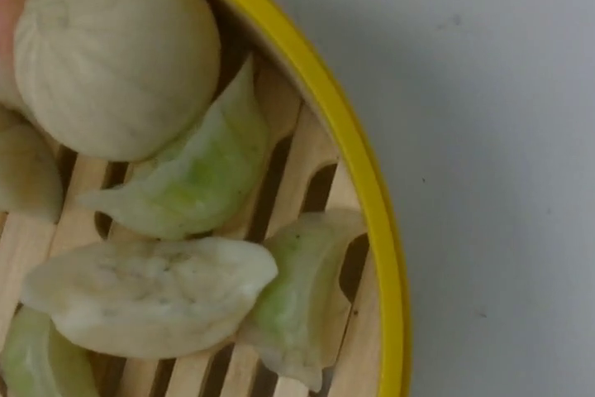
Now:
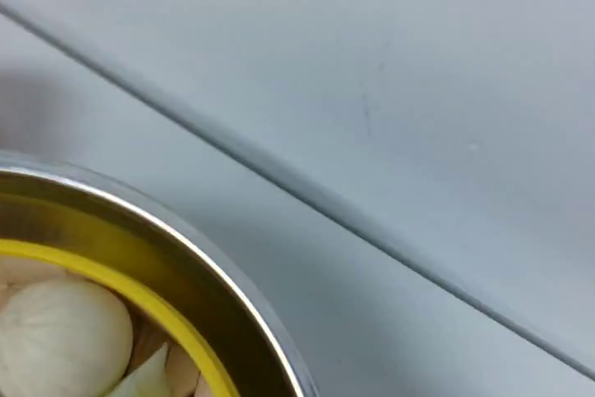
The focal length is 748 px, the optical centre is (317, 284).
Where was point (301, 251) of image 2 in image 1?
out of view
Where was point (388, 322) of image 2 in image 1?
out of view
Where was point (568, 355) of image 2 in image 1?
out of view
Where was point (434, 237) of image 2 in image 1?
out of view
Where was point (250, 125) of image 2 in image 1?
out of view
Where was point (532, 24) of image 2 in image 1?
out of view
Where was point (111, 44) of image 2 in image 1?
out of view
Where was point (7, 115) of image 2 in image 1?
out of view
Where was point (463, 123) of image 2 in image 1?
out of view
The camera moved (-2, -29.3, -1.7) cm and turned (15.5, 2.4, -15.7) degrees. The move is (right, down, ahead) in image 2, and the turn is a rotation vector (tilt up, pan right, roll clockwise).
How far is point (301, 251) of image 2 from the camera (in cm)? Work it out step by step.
Match in image 1: out of view, so can't triangulate
Depth by eye ≈ 33.4 cm
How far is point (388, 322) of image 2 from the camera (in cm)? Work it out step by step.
Match in image 1: out of view, so can't triangulate
Depth by eye ≈ 32.6 cm
